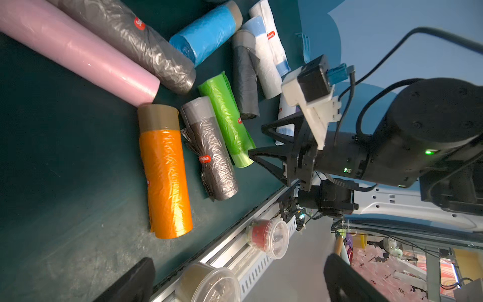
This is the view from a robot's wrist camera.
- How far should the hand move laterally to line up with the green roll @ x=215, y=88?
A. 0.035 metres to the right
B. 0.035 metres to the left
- B
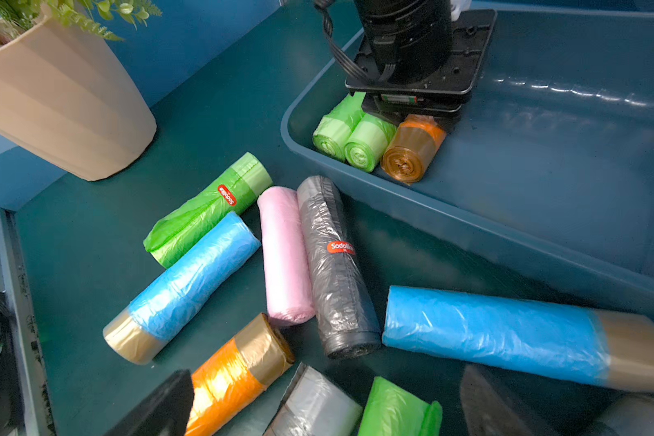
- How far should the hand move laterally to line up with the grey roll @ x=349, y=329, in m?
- 0.019 metres to the right
